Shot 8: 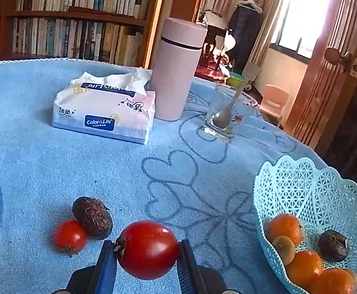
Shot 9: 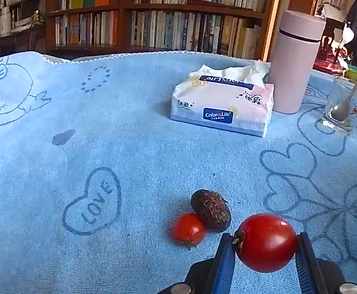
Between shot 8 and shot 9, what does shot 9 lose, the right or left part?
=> right
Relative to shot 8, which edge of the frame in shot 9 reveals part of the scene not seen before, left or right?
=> left
